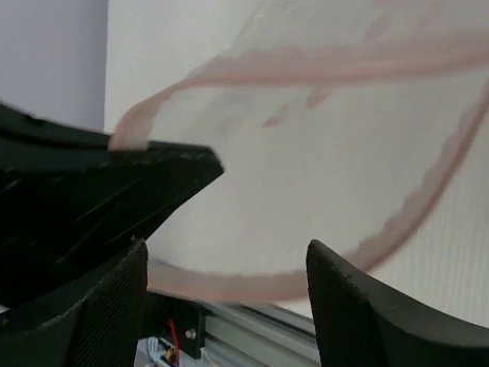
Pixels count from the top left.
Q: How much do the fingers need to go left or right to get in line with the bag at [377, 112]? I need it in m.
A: Right by 0.124 m.
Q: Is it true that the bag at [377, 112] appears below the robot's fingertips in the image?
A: No.
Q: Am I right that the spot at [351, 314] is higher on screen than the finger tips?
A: No.
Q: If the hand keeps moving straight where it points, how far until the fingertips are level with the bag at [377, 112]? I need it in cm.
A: 19.4 cm.
